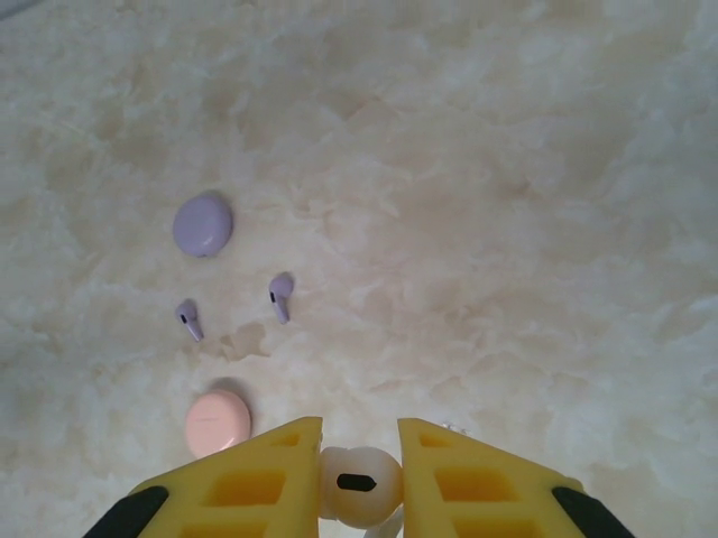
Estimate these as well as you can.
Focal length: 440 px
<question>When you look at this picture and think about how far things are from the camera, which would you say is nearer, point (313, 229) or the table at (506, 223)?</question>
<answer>the table at (506, 223)</answer>
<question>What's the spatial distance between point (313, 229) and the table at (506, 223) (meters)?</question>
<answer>around 0.136 m</answer>
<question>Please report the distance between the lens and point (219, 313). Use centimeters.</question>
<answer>around 34.1 cm</answer>
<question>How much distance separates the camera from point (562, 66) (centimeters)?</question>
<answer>around 28.6 cm</answer>
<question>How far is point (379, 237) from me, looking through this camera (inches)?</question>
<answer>around 12.1 in</answer>
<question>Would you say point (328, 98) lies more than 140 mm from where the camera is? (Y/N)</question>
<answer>Y</answer>
